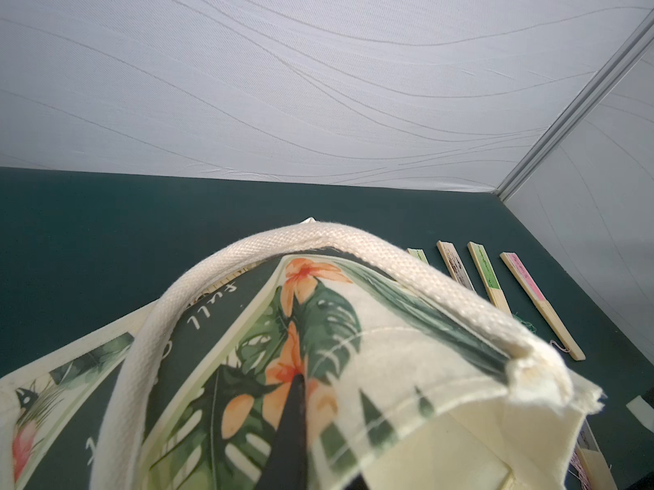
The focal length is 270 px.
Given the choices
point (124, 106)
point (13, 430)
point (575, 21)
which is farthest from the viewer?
point (575, 21)

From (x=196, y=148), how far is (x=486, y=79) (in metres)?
0.557

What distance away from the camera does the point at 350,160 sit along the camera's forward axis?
1.946 feet

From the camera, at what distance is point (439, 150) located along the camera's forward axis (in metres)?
0.640

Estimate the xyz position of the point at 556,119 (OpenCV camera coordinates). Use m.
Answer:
(0.531, -0.274, 0.670)

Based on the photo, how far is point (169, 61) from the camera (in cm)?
37.3

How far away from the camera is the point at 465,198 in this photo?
739 mm

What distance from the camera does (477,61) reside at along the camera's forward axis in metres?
0.504

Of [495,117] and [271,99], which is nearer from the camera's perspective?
[271,99]

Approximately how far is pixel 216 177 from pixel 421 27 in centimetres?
43.0

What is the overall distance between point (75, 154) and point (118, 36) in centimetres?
21.0

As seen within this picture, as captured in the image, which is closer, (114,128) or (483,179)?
(114,128)

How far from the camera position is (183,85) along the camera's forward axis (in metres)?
0.401

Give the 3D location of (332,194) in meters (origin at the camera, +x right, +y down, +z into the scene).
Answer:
(0.009, -0.102, 0.587)

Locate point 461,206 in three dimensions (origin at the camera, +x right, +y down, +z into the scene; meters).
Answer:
(0.335, -0.092, 0.714)

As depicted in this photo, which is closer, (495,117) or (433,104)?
(433,104)

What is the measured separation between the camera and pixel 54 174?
0.423 metres

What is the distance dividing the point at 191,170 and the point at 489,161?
700mm

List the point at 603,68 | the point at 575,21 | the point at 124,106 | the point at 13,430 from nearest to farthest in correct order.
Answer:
the point at 13,430
the point at 124,106
the point at 575,21
the point at 603,68

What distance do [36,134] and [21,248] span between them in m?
0.182

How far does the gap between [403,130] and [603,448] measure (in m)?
0.559

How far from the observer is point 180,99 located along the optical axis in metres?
0.414

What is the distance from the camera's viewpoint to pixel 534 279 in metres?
0.610
